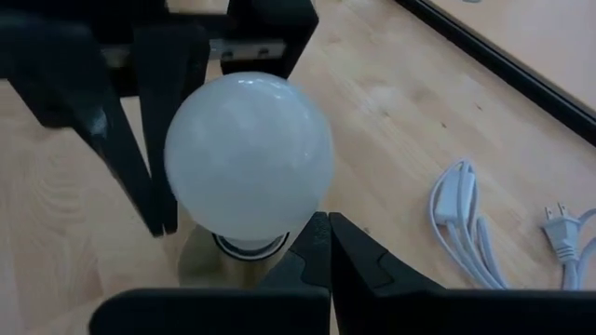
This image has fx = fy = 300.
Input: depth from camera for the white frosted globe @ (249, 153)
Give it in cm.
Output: Looks like 9.7 centimetres.
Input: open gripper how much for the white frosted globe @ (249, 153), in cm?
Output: The white frosted globe @ (249, 153): about 5.7 centimetres.
